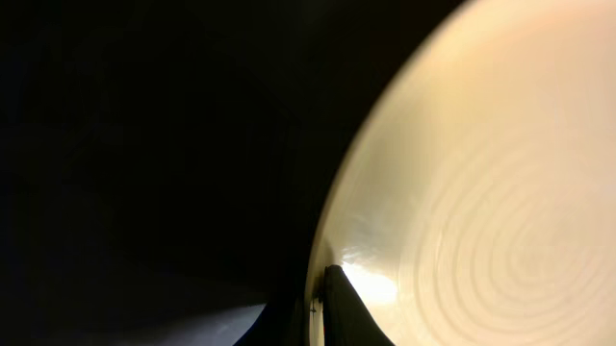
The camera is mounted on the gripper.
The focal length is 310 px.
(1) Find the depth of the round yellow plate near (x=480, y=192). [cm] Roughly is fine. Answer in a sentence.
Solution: Looking through the camera, the round yellow plate near (x=480, y=192) is about 10 centimeters away.
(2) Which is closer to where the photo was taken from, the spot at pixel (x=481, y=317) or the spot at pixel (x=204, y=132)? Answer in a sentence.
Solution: Of the spot at pixel (x=481, y=317) and the spot at pixel (x=204, y=132), the camera is closer to the spot at pixel (x=204, y=132).
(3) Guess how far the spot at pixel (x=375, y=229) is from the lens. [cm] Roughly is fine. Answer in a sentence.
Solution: In this image, the depth of the spot at pixel (x=375, y=229) is roughly 9 centimeters.
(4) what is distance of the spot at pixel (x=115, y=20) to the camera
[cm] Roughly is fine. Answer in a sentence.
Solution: The estimated depth of the spot at pixel (x=115, y=20) from the camera is 6 centimeters.
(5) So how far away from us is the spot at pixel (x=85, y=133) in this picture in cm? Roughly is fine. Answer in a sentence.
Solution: The spot at pixel (x=85, y=133) appears at a camera distance of 7 centimeters.
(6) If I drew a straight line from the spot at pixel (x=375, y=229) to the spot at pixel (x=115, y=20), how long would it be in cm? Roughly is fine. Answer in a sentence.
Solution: As the crow flies, the spot at pixel (x=375, y=229) to the spot at pixel (x=115, y=20) is 8 centimeters.
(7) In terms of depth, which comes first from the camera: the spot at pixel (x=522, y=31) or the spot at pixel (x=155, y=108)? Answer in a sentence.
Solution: Checking the spot at pixel (x=522, y=31) against the spot at pixel (x=155, y=108), the one with less depth is the spot at pixel (x=155, y=108).
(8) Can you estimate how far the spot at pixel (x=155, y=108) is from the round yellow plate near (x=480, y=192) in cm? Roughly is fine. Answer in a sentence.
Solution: A string stretched from the round yellow plate near (x=480, y=192) to the spot at pixel (x=155, y=108) would measure 10 centimeters.
